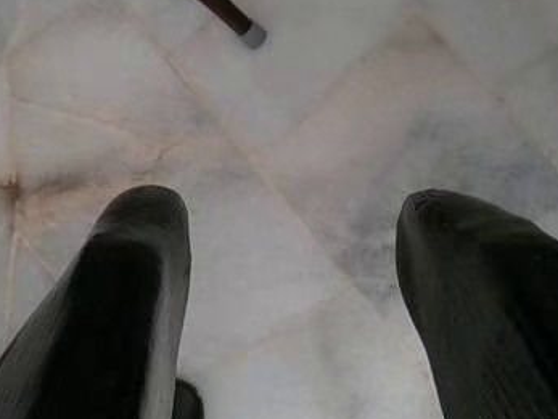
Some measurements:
Operator: depth check: point <82, 183> vs point <521, 294>, which is farther
Robot: point <82, 183>
Operator: Which one is closer up, point <60, 101> or point <108, 222>?
Robot: point <108, 222>
Operator: Not the pixel distance, the real one: how far is point <82, 183> from point <108, 222> in millimeters? A rough figure will do.
Robot: 623
Operator: distance point <264, 337> and point <544, 193>
[millimeters] A rough figure will do.
Robot: 344
Operator: Tell me how far into the scene point <264, 337> sits, measured from the camera. [millimeters] A rough figure will do.
Robot: 693
Operator: Taking depth into account, what's the distance between point <60, 101> and point <521, 294> in millimeters? A rough figure will do.
Robot: 677
Operator: Tell me the distance from the viewpoint to point <544, 193>. [millimeters] A rough figure will do.
Robot: 746
